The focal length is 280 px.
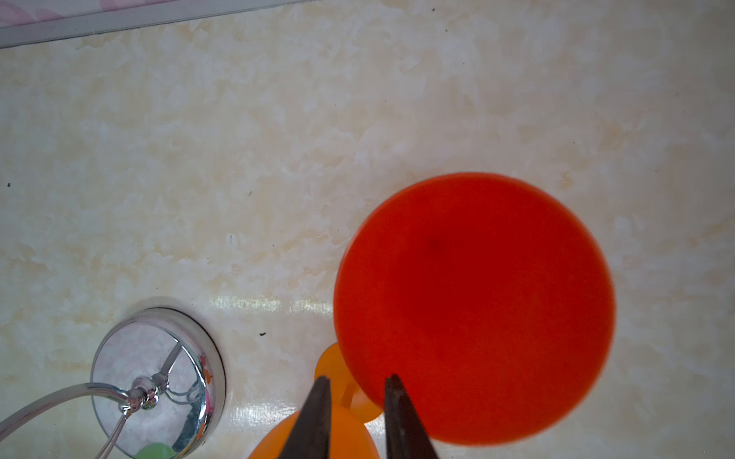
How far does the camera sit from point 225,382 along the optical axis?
0.275m

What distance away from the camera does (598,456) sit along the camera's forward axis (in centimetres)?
24.0

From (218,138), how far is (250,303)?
0.531 ft

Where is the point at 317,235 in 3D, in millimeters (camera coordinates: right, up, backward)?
(-50, -6, -267)

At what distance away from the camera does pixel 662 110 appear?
23.7 cm

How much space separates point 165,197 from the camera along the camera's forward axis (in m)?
0.285

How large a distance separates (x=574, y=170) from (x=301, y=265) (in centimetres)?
25.3

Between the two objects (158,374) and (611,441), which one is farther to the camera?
(158,374)

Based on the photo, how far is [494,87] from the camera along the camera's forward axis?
250mm

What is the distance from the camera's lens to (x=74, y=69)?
0.978 ft

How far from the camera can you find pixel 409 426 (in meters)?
0.069

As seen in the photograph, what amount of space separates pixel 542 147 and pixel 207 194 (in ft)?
1.047

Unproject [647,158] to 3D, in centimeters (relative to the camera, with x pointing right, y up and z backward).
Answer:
(22.7, 5.4, -23.8)

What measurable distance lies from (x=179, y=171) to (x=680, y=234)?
1.500ft

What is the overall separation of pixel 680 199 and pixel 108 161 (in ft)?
1.778

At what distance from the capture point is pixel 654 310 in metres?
0.236

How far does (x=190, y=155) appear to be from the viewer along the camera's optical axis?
282 millimetres

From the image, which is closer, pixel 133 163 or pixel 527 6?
pixel 527 6

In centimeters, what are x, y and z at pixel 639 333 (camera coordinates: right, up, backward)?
(22.3, -8.0, -23.7)

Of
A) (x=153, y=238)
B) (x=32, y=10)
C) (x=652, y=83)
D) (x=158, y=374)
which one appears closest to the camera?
(x=652, y=83)

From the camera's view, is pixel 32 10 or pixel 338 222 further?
pixel 32 10

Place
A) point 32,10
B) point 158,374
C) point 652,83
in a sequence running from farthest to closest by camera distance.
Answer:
point 32,10 → point 158,374 → point 652,83

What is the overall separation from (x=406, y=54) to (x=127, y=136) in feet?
0.996
